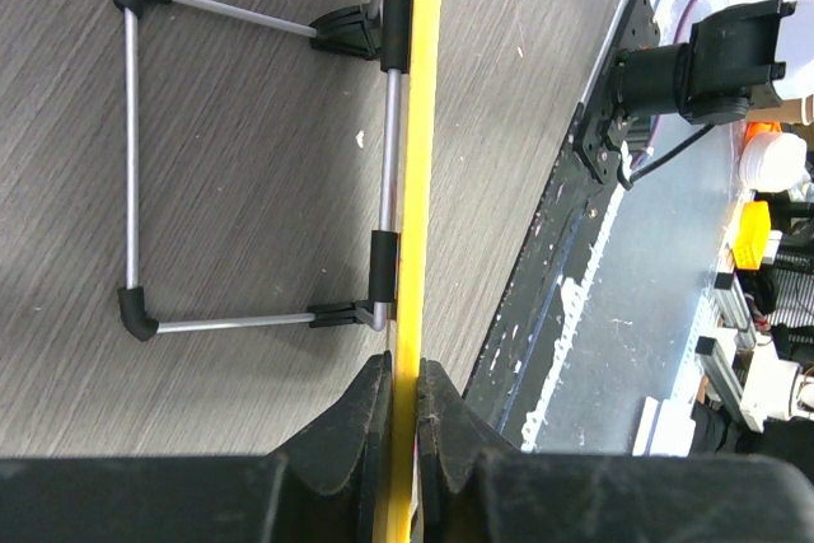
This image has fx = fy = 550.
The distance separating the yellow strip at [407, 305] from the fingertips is 3 cm.
